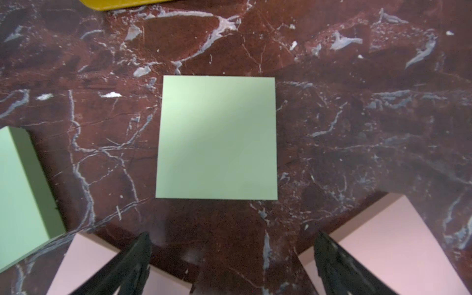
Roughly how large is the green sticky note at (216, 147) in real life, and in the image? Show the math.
Real size ≈ 8.0 cm
Edges: (216, 199), (218, 76)
Apparent size = √((218 − 216)² + (199 − 76)²) = 123 px
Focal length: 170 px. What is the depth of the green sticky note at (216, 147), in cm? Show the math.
Distance from the camera = focal length × real size / apparent size = 170 × 8.0 / 123 = 11.1 cm
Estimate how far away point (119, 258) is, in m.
0.073
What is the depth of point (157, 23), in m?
0.132
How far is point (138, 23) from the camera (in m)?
0.132
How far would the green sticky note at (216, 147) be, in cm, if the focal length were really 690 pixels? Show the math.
Distance from the camera = focal length × real size / apparent size = 690 × 8.0 / 123 = 44.9 cm
